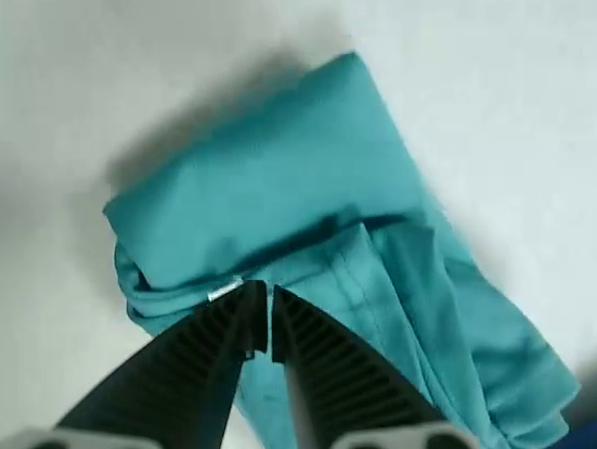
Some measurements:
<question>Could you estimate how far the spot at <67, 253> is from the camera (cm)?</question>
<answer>approx. 20.5 centimeters</answer>
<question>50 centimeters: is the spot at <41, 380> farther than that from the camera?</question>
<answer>no</answer>
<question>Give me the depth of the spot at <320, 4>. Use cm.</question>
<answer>approx. 20.7 centimeters</answer>
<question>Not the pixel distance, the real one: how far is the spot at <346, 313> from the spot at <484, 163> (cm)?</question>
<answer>approx. 9.8 centimeters</answer>
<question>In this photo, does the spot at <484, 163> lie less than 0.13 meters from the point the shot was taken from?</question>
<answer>no</answer>
